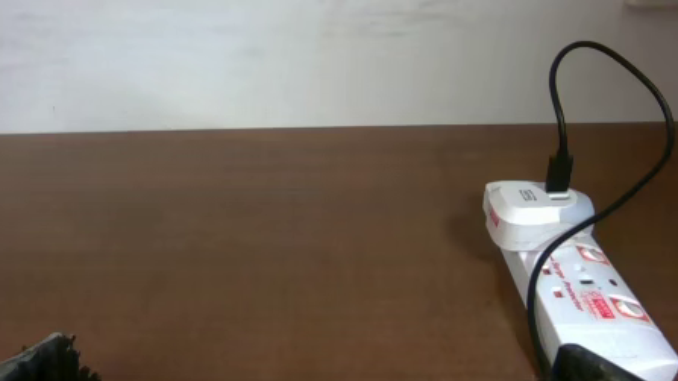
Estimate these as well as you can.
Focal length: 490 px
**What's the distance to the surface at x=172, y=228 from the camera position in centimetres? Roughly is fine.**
43 cm

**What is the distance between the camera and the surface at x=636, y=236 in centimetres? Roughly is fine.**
42 cm

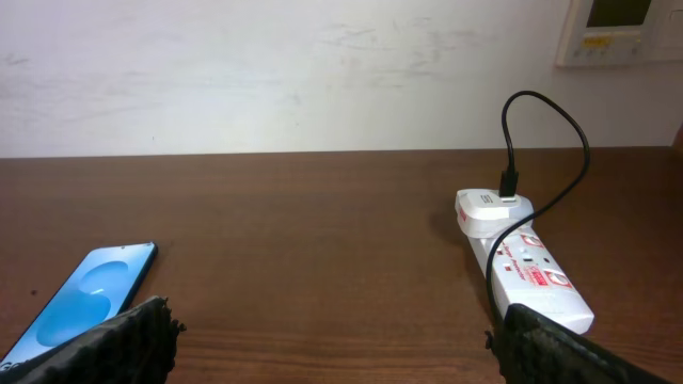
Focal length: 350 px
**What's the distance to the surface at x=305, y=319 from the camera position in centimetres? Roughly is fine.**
30 cm

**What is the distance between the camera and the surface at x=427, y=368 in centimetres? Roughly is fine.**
26 cm

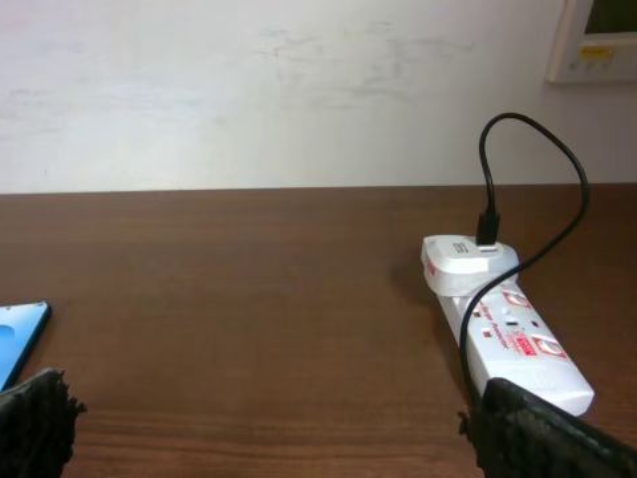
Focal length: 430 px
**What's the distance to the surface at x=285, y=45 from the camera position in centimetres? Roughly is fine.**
53 cm

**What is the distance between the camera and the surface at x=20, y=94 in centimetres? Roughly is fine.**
54 cm

